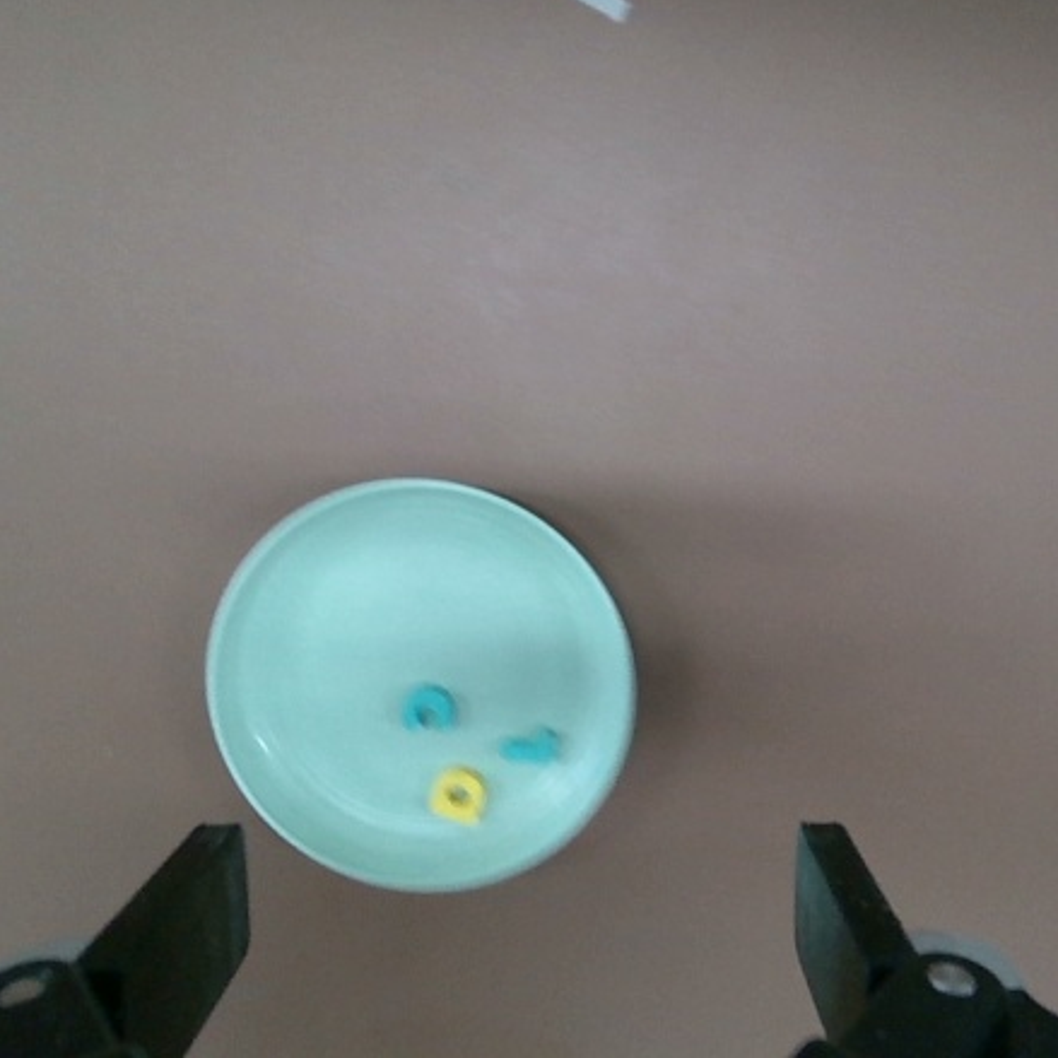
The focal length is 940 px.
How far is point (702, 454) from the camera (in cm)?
44.3
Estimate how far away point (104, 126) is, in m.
0.424
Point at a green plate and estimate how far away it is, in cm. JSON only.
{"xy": [391, 589], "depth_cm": 44.9}
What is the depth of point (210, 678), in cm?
43.0
